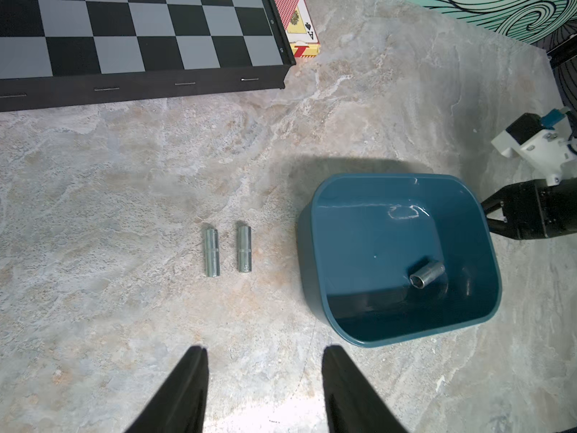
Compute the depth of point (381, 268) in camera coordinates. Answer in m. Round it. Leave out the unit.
0.33
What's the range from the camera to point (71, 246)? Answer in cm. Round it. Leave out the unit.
21
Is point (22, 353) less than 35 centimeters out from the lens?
yep
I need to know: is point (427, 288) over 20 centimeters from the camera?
yep
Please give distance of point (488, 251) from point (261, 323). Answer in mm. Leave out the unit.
294
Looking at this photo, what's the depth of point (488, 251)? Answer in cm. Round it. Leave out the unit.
33
